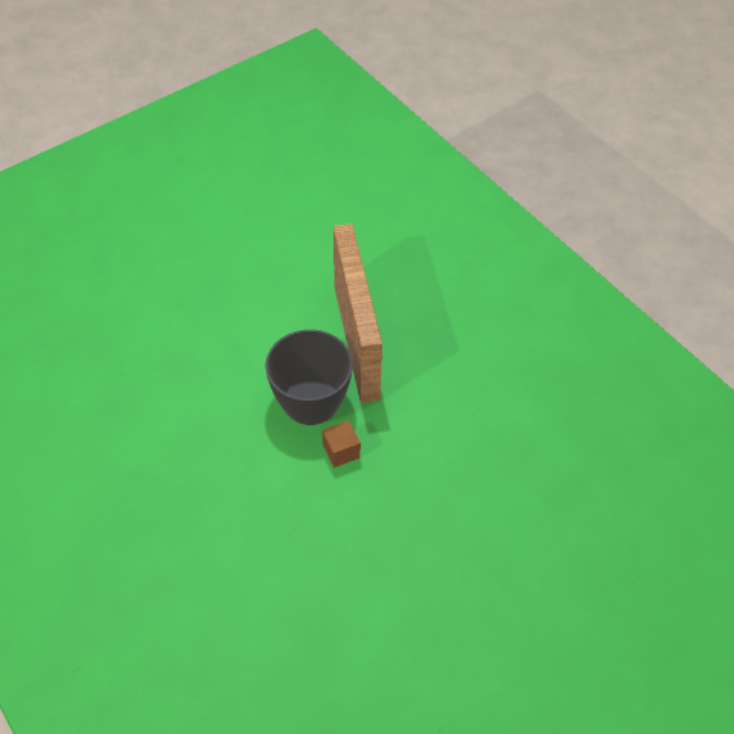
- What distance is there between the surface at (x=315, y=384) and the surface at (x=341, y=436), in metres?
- 0.09 meters
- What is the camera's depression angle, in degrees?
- 55 degrees
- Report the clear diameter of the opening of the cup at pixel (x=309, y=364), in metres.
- 0.08 meters
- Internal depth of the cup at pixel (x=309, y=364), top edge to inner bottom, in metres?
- 0.06 meters
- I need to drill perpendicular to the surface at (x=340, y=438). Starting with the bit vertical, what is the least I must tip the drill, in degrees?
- 0 degrees
